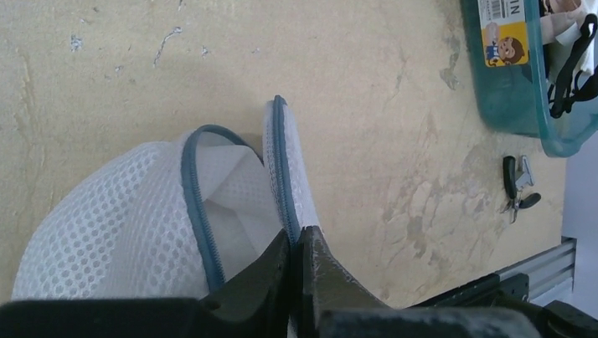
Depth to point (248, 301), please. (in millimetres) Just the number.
78
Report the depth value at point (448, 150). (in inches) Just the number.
15.4
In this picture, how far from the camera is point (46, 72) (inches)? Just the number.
7.6
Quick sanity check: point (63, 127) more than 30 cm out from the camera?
nope
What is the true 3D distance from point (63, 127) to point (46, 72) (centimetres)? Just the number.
2.9
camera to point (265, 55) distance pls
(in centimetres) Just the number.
26.1
